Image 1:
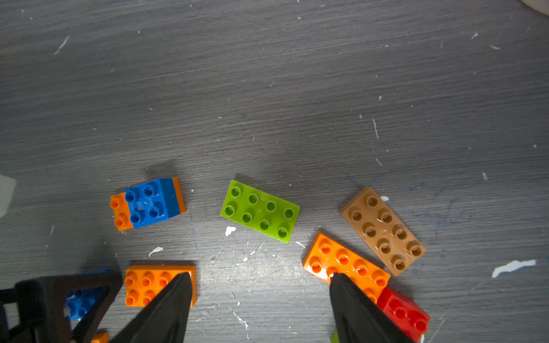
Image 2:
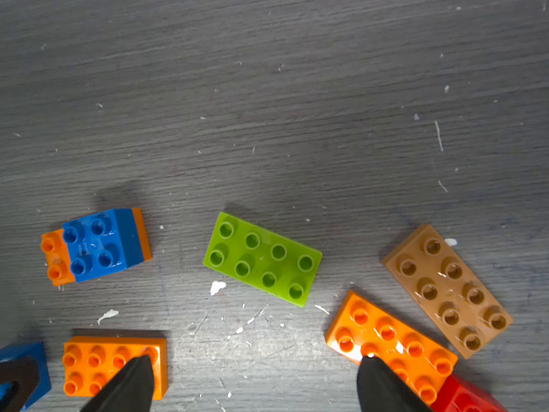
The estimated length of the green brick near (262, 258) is 6.2 centimetres.
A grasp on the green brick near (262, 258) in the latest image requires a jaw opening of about 3.1 centimetres.
